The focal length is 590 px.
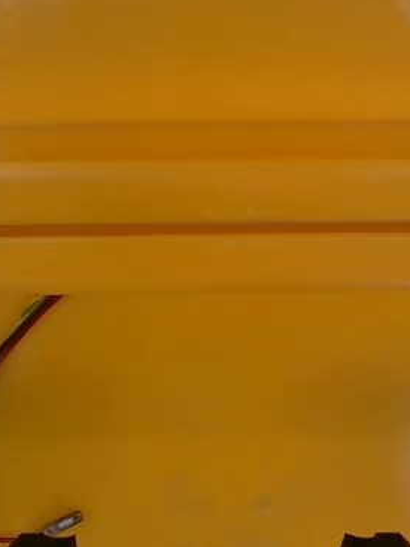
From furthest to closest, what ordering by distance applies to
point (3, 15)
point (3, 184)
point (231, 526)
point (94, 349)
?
1. point (231, 526)
2. point (94, 349)
3. point (3, 15)
4. point (3, 184)

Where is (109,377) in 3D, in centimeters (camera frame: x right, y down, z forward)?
(-3.7, 4.0, 22.7)

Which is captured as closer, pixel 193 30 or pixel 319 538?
pixel 193 30

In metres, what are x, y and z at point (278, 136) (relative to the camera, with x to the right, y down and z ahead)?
(0.022, -0.042, 0.178)

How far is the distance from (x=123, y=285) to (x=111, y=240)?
0.039 ft

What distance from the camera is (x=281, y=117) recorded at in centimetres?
19.8

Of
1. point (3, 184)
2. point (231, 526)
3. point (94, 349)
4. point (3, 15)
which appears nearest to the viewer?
point (3, 184)

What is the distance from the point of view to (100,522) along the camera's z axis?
0.247 m

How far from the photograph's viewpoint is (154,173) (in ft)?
0.460

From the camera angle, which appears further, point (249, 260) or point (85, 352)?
point (85, 352)

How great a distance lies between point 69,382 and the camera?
0.227 m

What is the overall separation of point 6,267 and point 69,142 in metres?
0.045

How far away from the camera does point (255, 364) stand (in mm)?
225

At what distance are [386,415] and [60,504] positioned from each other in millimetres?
138

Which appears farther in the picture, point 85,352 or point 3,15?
point 85,352

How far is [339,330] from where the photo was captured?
0.725 feet

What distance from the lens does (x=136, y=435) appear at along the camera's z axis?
23.4 cm

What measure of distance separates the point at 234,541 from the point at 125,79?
191 millimetres

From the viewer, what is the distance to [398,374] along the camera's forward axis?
227 millimetres

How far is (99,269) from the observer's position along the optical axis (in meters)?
0.147

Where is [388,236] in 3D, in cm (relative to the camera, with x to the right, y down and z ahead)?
(4.5, -0.9, 14.4)
